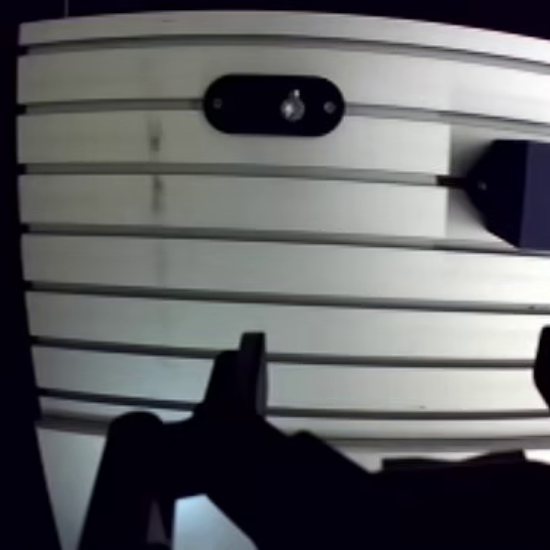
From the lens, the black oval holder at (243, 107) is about 396 millimeters away.
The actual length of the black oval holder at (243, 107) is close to 105 millimeters.
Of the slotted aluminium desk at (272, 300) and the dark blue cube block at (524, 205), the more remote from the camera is the slotted aluminium desk.
